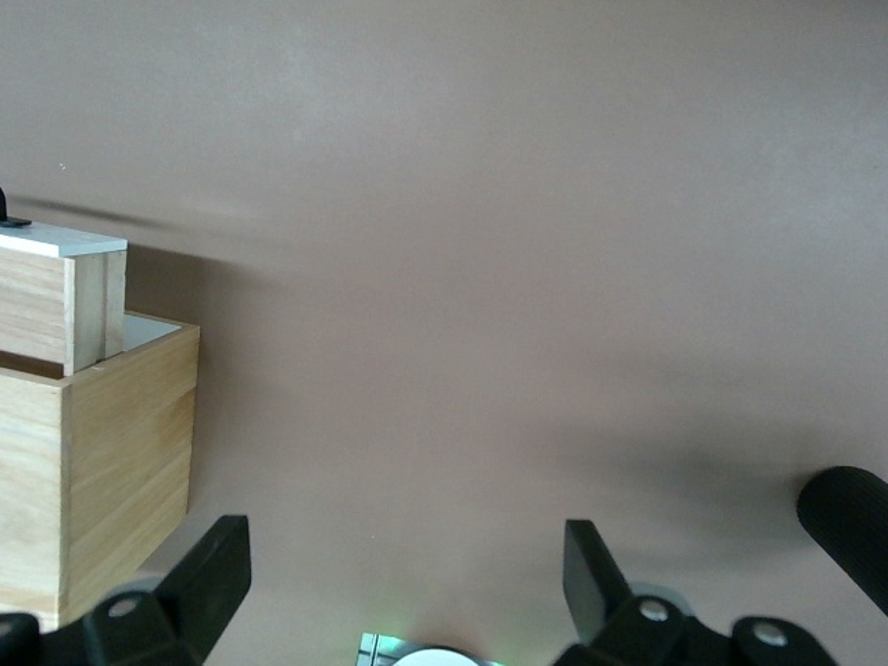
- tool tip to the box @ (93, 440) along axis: 294 millimeters.
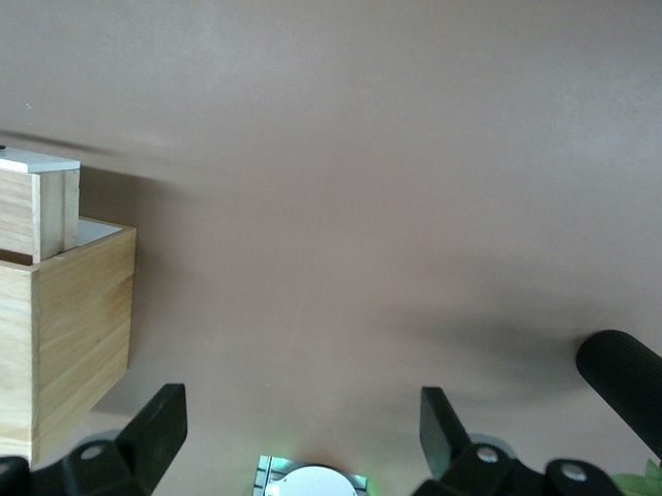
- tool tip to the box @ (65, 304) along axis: 306 millimeters.
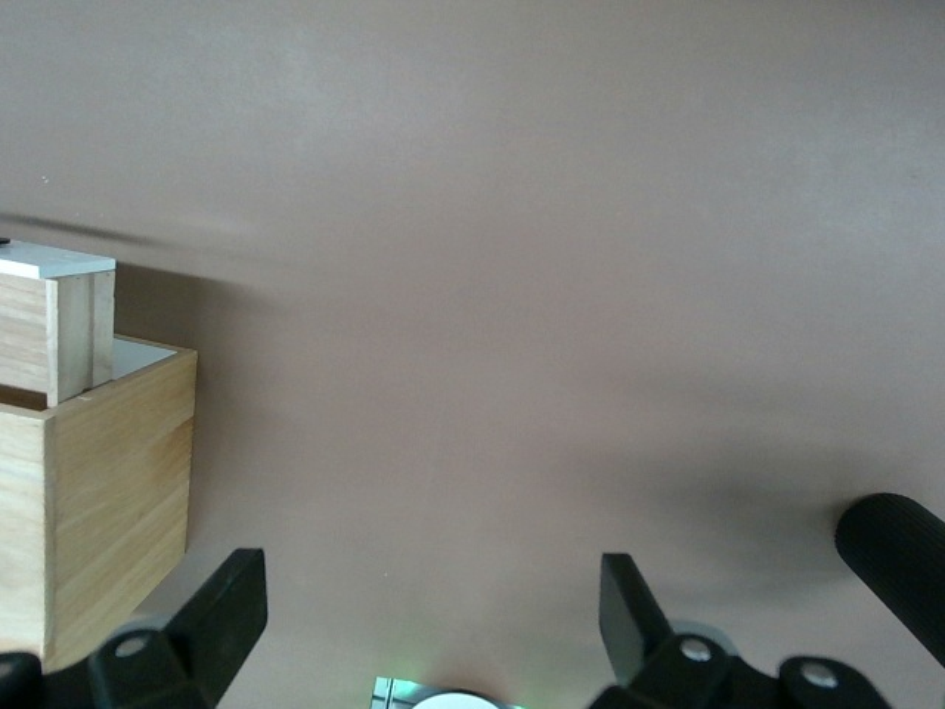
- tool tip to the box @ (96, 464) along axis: 304 millimeters.
